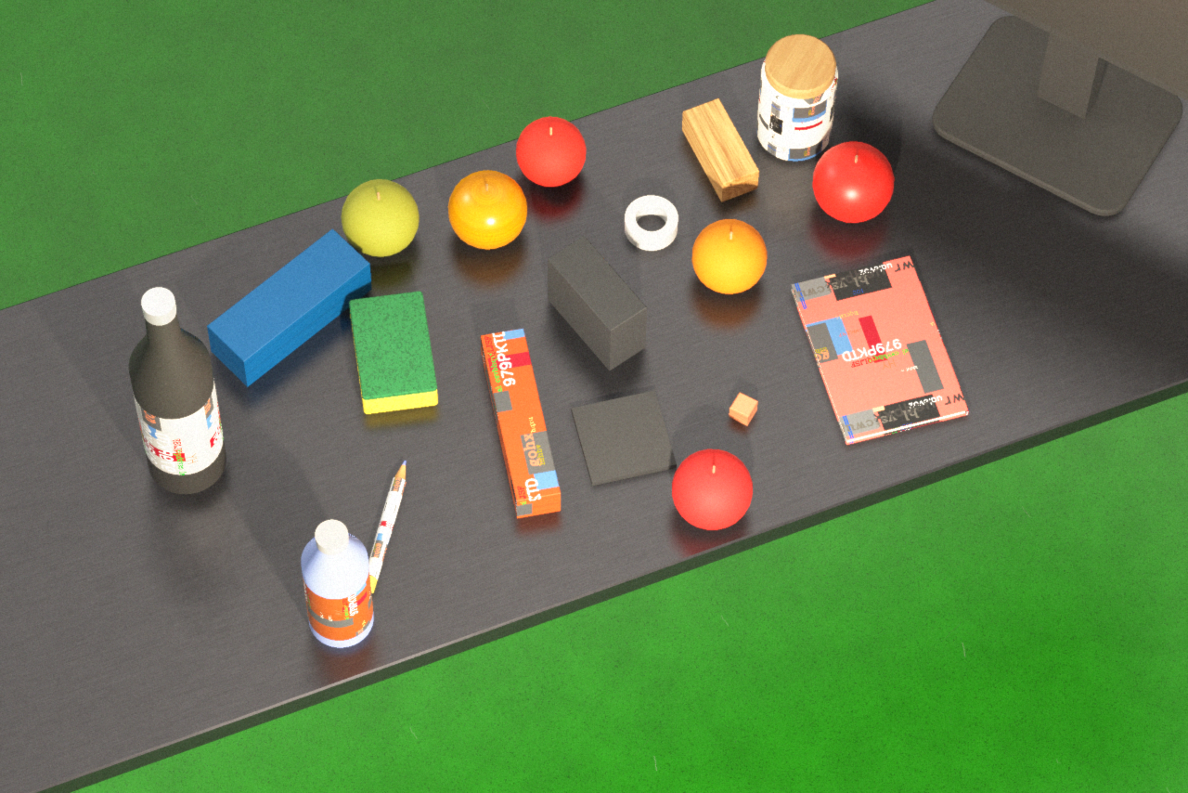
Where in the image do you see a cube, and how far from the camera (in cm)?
(743, 409), 361.0 cm

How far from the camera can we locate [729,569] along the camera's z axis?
432.9 cm

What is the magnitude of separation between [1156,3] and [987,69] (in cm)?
30.1

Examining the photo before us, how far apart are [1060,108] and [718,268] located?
421 millimetres

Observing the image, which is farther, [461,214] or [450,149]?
[450,149]

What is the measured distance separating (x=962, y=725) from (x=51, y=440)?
1.183m

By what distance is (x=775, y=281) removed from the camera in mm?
3704

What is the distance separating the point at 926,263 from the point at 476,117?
1.055 meters

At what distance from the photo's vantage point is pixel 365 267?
3650mm

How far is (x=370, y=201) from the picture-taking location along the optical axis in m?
3.662

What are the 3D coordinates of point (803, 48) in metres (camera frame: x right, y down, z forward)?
(0.208, -0.345, 3.687)

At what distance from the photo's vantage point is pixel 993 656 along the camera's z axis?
168.42 inches

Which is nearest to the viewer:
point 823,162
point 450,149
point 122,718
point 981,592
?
point 122,718

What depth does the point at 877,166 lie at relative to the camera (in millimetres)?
3688

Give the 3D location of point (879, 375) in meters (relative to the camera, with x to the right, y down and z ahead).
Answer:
(0.280, -0.020, 3.641)

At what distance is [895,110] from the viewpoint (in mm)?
3804

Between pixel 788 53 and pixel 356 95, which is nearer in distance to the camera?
pixel 788 53

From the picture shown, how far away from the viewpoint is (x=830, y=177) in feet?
12.095
